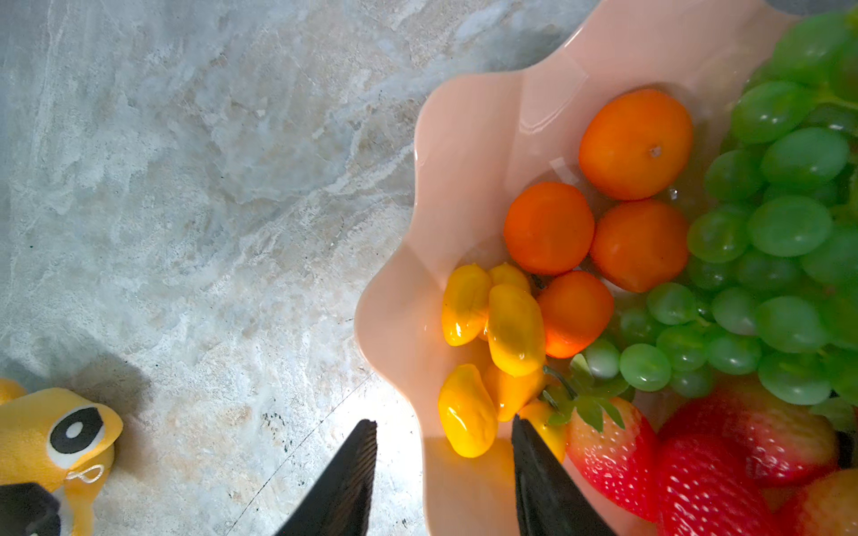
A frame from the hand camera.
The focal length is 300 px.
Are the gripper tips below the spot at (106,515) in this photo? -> No
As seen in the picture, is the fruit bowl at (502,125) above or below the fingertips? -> Above
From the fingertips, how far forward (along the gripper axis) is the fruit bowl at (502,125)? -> Around 3.6 in
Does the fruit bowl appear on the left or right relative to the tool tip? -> Right
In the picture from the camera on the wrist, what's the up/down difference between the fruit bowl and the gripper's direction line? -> 3.1 in up
